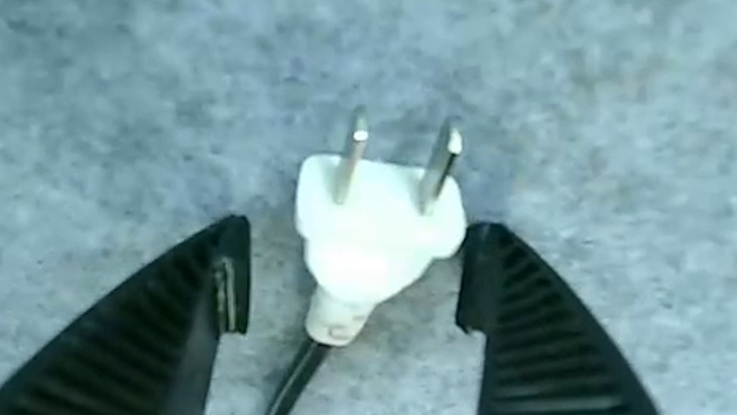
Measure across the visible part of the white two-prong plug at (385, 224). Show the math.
Actual size ≈ 2.4 cm
Edges: (297, 230), (466, 219)
Size in pixels = sqrt((466 - 297)^2 + (230 - 219)^2) = 169 px
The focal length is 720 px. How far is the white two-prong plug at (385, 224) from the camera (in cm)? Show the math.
Depth = focal length * actual size / size in pixels = 720 * 2.4 / 169 = 10.2 cm
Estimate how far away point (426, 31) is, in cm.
8.9
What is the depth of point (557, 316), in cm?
9.7
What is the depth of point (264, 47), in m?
0.09
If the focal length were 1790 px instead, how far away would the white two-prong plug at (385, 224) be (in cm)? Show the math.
Depth = focal length * actual size / size in pixels = 1790 * 2.4 / 169 = 25.4 cm
